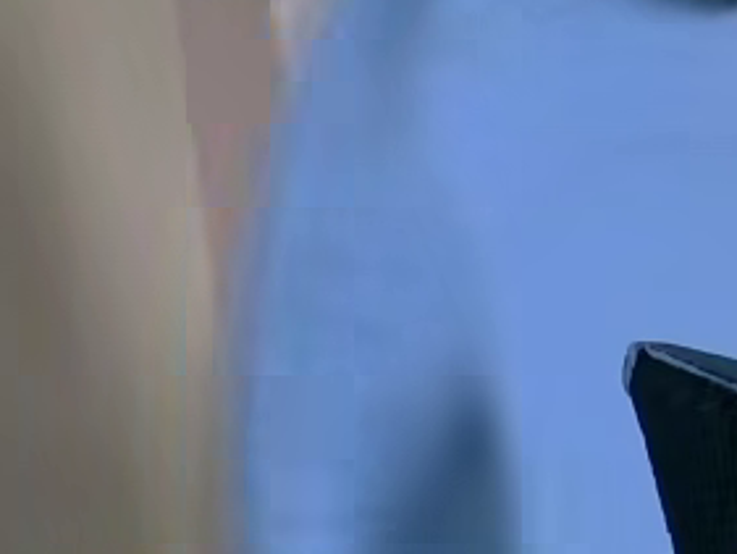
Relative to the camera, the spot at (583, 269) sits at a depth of 6.0in.
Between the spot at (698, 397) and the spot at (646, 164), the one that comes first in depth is the spot at (698, 397).
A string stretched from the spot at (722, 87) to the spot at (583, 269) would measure 1.9in.
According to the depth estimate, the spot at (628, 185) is 6.4in from the camera.
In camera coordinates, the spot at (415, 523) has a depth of 4.6in.
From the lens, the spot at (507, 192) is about 5.8in away.
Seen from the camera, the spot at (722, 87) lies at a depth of 7.1in.
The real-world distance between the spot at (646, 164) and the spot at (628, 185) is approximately 0.2in.
